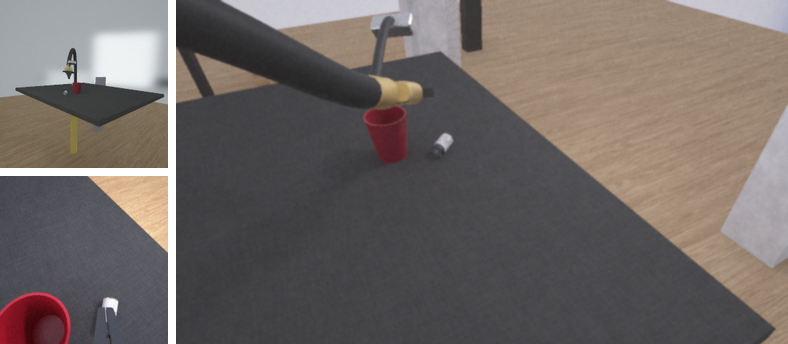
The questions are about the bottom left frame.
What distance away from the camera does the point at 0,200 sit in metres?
0.357

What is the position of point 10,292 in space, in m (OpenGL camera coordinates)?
(-0.130, -0.059, -0.240)

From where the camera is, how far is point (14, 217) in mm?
331

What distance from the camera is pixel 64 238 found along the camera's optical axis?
0.304 metres

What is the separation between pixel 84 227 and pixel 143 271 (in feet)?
0.576

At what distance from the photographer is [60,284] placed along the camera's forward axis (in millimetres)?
250

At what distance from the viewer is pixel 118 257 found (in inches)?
11.18

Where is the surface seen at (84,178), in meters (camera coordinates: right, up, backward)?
(0.001, 0.269, -0.430)

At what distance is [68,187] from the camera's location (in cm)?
40.3

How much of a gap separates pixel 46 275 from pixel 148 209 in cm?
195.6

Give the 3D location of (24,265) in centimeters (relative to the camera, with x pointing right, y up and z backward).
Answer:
(-11.8, -1.0, -26.8)

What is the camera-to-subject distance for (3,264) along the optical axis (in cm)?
26.7

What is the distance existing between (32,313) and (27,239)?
0.572 ft

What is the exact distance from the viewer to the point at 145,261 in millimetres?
282

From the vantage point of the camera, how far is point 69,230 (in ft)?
1.041
